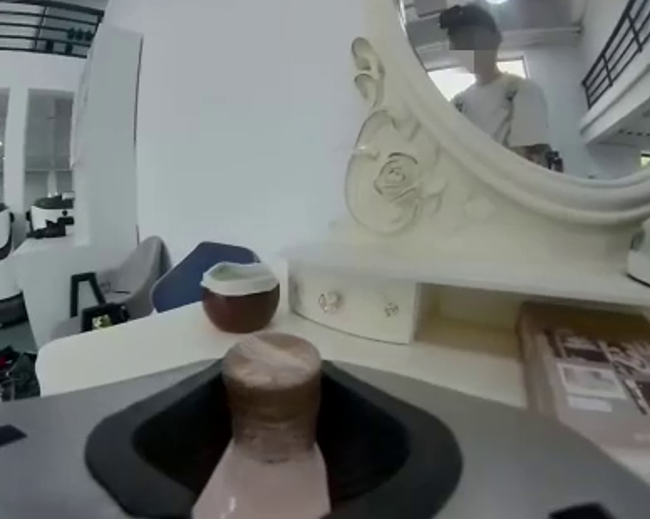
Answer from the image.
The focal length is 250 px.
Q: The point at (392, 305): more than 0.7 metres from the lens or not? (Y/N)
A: N
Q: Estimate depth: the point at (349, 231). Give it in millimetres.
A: 396 millimetres
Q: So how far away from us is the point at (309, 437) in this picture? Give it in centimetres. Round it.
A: 9 centimetres
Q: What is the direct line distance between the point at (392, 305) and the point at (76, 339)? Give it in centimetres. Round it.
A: 38 centimetres
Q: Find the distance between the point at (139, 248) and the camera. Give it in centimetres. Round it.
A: 91 centimetres
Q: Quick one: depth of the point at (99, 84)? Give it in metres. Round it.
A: 0.71 metres
